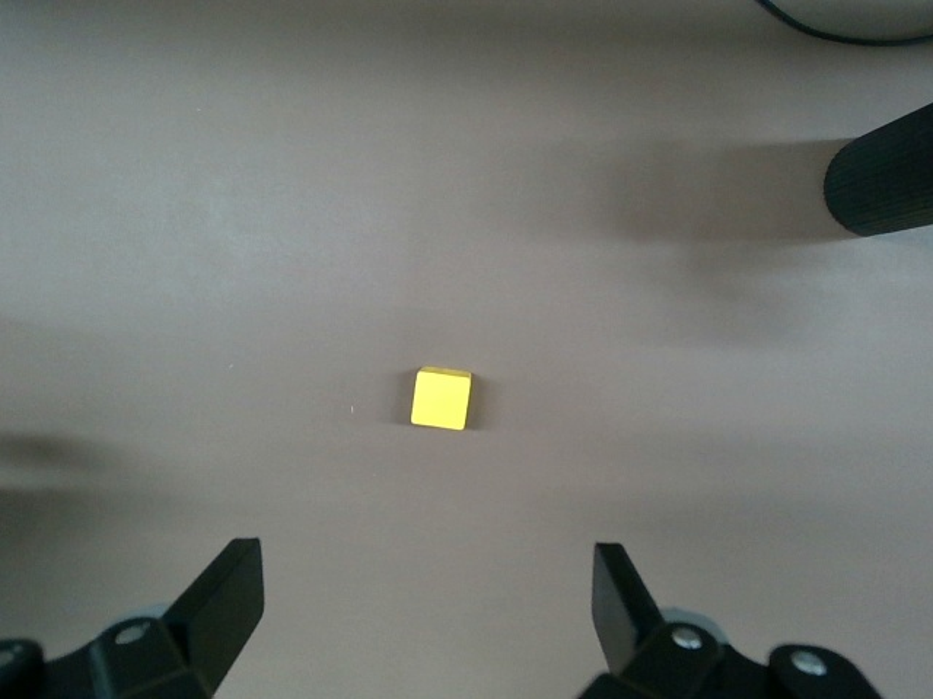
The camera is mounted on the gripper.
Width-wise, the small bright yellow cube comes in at 0.051 m.
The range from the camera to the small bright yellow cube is 0.521 m.
